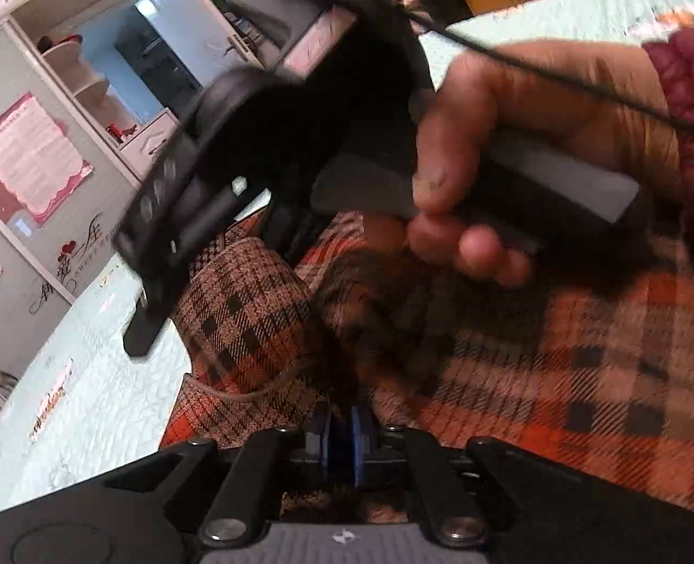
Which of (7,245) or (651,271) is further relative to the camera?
(7,245)

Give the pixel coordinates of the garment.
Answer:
(593,379)

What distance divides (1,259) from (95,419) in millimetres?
1830

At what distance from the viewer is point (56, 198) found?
1617 millimetres

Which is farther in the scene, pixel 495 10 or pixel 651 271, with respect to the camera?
pixel 495 10

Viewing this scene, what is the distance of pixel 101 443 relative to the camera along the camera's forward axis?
29.3cm

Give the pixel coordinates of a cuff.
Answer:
(247, 319)

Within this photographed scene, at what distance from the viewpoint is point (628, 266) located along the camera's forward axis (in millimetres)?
138

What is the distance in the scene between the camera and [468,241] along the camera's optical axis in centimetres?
13.7

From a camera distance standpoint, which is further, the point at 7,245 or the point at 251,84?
the point at 7,245

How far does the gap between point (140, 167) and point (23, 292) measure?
90.4 centimetres

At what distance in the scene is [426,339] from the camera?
18.0cm

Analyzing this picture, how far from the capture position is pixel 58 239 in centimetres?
163.8

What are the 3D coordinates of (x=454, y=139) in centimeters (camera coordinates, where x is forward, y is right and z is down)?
(12.4, 3.5, -4.7)

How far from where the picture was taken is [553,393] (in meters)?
0.12

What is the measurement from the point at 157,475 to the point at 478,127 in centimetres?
13.8

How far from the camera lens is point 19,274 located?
59.18 inches

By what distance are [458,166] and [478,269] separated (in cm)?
3.8

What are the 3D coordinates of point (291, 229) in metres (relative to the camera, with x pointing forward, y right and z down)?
(0.202, -0.028, -0.027)
